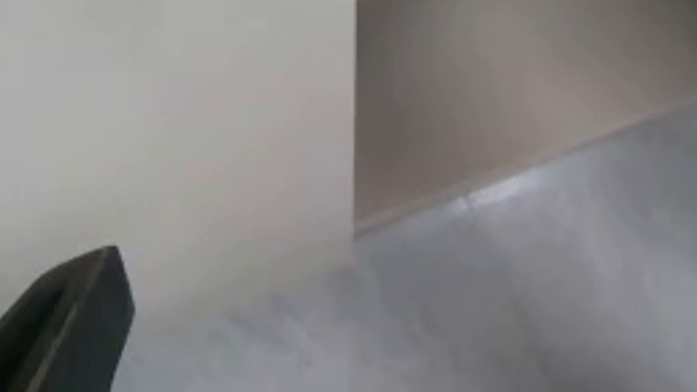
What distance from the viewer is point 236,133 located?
0.391m

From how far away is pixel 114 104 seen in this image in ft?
1.091

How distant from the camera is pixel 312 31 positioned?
34.0 cm

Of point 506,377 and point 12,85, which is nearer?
point 12,85

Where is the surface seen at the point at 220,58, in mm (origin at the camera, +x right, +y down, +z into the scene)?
(-46, -49, 334)

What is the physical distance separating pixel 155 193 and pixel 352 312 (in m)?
0.338

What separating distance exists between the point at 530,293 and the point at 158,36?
1.627ft

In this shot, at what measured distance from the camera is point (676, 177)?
76.5cm

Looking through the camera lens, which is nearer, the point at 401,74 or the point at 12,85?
the point at 12,85

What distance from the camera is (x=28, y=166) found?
0.348 m

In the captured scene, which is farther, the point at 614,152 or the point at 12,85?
the point at 614,152

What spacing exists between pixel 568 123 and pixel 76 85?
1.452 feet

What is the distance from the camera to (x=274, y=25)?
327 millimetres

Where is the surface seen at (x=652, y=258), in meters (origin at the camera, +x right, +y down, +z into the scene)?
(0.262, 0.053, 0.743)

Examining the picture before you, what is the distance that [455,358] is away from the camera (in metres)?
0.713

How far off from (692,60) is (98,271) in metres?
0.650

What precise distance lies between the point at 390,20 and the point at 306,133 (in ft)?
0.957

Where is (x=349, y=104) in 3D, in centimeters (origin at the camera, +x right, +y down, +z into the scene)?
(0.2, -4.1, 41.1)

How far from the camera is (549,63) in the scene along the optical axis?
2.246 feet

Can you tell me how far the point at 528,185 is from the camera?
0.766 metres

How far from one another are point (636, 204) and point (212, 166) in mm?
467
